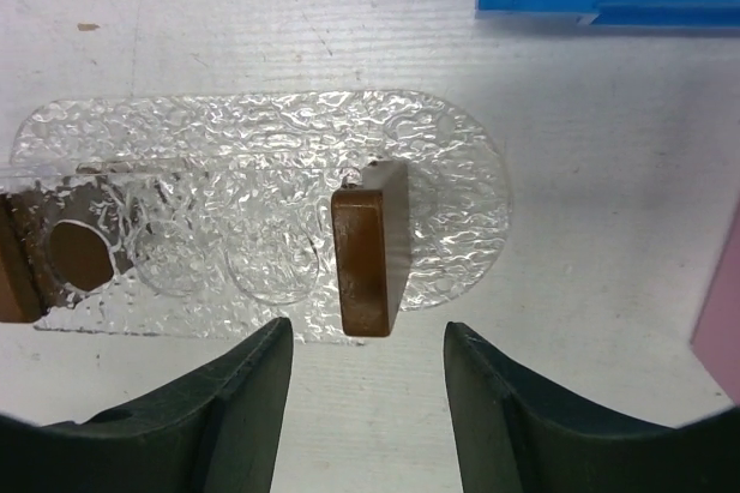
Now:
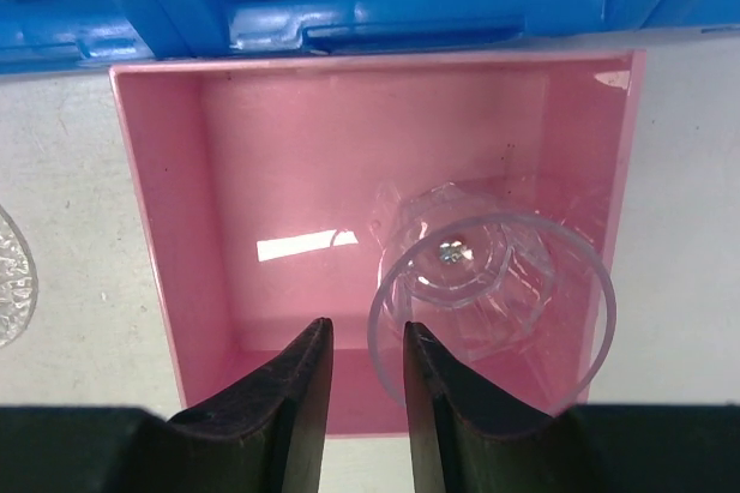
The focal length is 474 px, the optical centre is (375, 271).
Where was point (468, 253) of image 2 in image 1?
out of view
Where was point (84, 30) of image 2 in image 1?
out of view
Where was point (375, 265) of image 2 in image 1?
out of view
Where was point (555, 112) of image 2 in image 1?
out of view
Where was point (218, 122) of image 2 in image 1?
out of view
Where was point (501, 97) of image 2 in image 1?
out of view
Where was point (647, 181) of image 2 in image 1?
out of view
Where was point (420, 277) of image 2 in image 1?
out of view
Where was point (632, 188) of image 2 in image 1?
out of view
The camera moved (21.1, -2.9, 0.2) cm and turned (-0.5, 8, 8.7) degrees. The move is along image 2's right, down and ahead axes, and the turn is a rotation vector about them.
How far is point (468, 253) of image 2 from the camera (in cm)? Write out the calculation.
Match in image 1: out of view, so can't triangulate
Depth: about 22.4 cm
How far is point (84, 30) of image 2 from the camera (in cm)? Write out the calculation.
Match in image 1: out of view, so can't triangulate
Depth: about 15.7 cm
